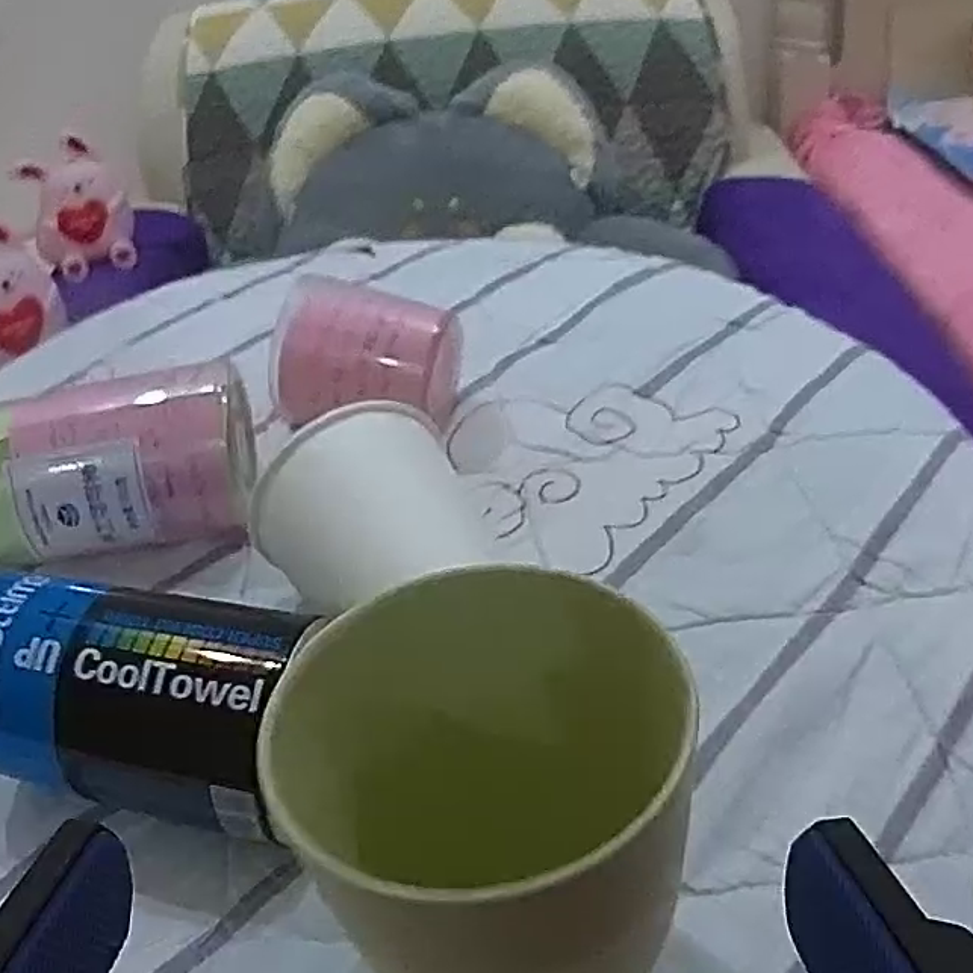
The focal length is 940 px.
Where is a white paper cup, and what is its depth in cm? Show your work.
Position in the image: (359, 506)
Opposite edges: (253, 540), (453, 471)
Apparent span = √((453 − 253)² + (540 − 471)²) = 212 px
Physical span ≈ 6.6 cm
Depth = focal length × physical span / apparent span = 940 × 6.6 / 212 = 29.3 cm
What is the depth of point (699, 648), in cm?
29.7
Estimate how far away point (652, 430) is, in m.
0.387
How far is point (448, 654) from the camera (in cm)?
19.7
